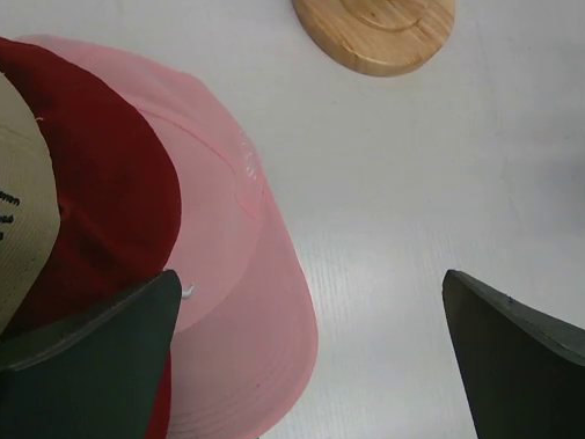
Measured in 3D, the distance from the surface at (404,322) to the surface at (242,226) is 176 millimeters.
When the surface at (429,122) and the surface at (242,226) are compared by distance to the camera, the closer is the surface at (242,226).
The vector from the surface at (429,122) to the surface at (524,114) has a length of 111 millimeters.
